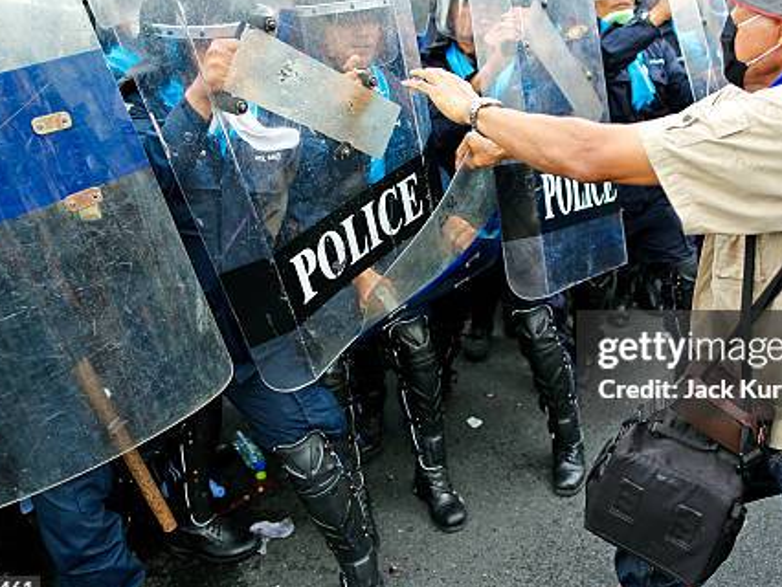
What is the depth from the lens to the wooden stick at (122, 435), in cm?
162.4
